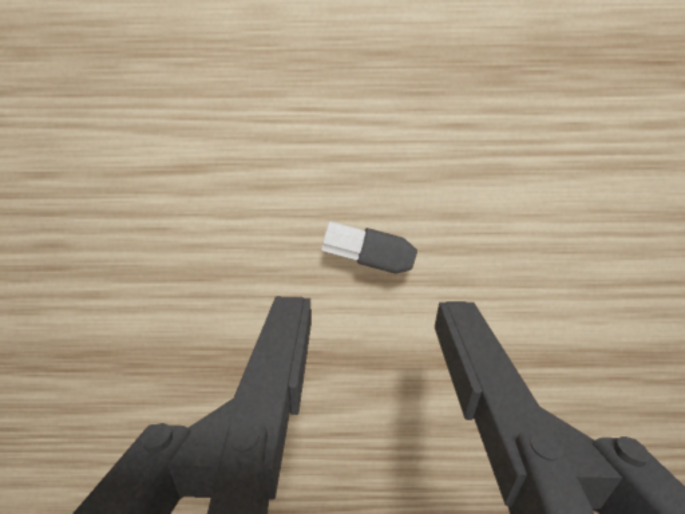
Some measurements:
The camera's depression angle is 81°.
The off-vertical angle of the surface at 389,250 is 89°.
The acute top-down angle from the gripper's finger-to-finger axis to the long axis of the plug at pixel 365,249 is 13°.
